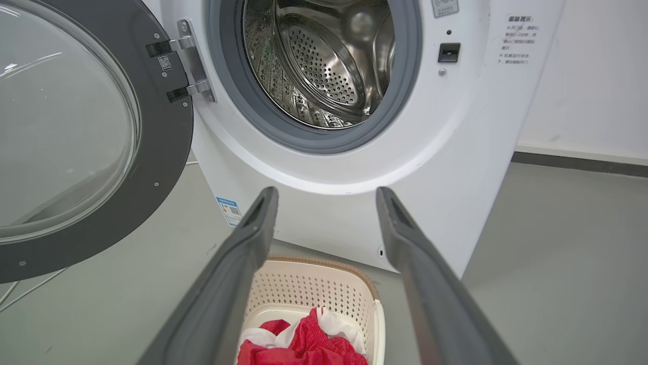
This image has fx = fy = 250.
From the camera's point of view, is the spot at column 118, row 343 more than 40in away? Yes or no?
no
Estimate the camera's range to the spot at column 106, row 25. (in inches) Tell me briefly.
The z-distance from the camera to the spot at column 106, row 25 is 13in.
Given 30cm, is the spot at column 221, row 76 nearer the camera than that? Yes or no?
no
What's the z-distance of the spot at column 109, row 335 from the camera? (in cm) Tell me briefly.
In this image, the depth of the spot at column 109, row 335 is roughly 54cm.
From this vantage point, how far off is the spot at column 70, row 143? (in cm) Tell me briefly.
The camera sees the spot at column 70, row 143 at a depth of 34cm.
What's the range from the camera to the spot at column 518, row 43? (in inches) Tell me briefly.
The camera sees the spot at column 518, row 43 at a depth of 10in.
